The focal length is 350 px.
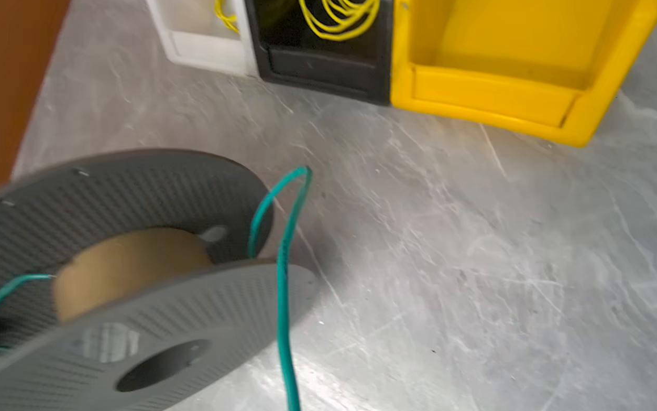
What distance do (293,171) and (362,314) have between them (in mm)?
131

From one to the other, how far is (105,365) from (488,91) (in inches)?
9.73

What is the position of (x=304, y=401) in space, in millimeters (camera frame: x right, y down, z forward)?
(-20, 148, 273)

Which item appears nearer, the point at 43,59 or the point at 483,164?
the point at 483,164

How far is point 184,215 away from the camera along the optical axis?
8.09 inches

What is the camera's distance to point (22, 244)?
15.7cm

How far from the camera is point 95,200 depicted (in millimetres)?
162

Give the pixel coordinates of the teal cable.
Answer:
(284, 309)

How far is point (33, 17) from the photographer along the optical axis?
530 mm

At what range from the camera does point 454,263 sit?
250 millimetres

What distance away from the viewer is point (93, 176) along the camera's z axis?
153 millimetres

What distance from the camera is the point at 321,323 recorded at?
279 mm

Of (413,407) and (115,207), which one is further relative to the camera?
(413,407)

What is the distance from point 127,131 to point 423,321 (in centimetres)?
38.6

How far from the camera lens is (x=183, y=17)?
1.171ft

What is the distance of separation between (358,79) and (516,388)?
0.221 meters

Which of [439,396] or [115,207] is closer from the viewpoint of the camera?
[115,207]

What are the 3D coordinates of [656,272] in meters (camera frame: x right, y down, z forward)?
(0.187, 0.037, 0.209)
